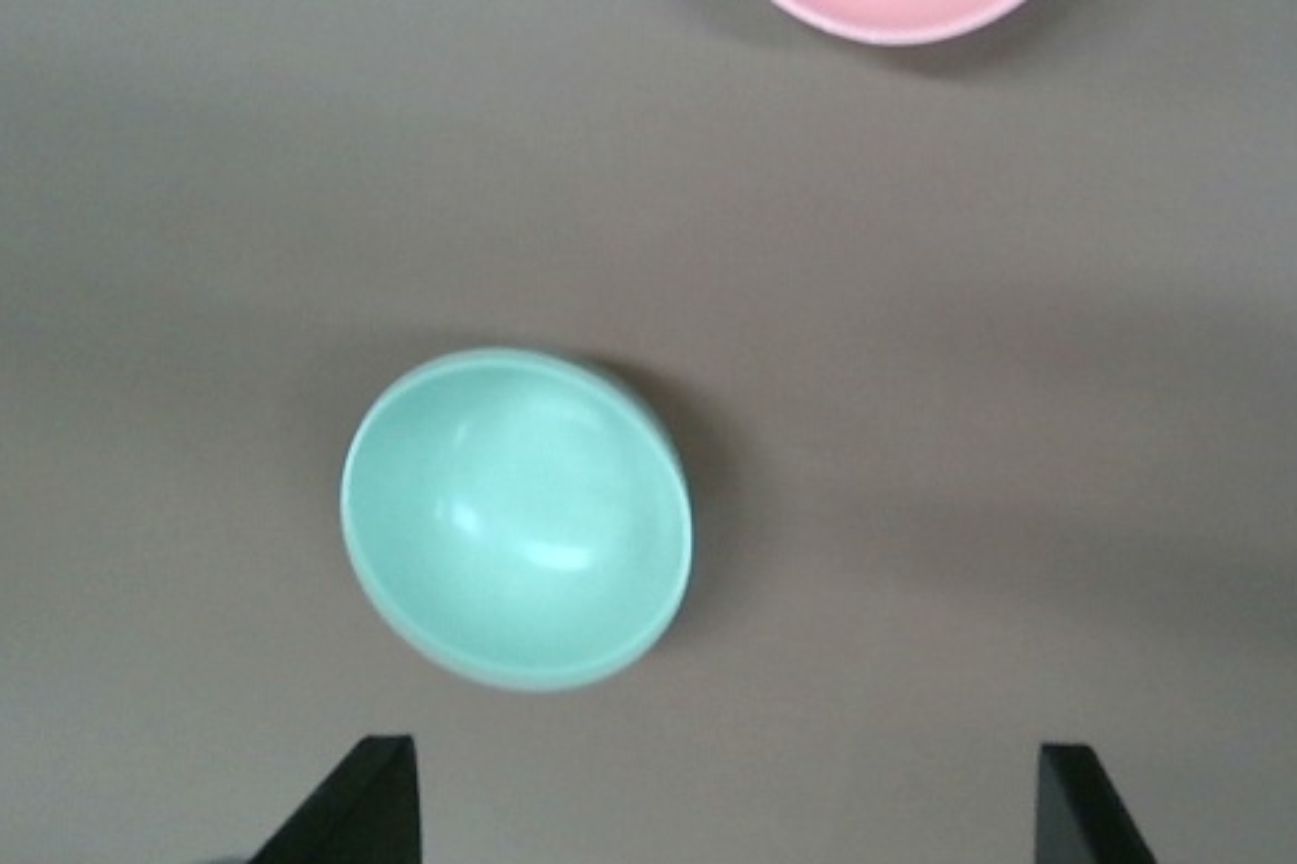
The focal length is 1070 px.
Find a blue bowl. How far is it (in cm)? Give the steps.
Location: (516, 511)
Endpoints: (344, 519), (689, 519)
Size in pixels = 689 - 344 = 345 px
Real size: about 13.3 cm
Distance from the camera = focal length * real size / size in pixels = 1070 * 13.3 / 345 = 41.2 cm
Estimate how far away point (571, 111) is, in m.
0.40
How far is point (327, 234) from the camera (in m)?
0.43
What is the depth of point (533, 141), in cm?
40.8
